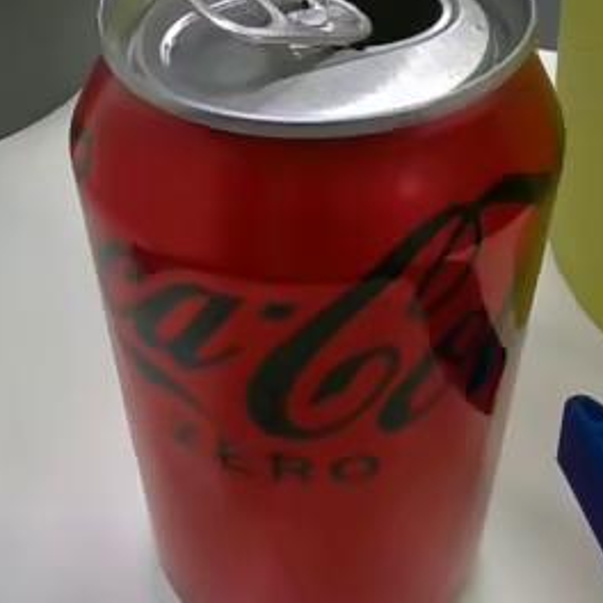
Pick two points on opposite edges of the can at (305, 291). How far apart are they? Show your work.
True size ≈ 5.9 cm
Opposite edges: (111, 335), (544, 239)
Size in the image = √((544 - 111)² + (335 - 239)²) = 444 px
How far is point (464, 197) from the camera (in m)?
0.099
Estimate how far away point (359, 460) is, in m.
0.118
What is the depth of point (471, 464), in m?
0.133
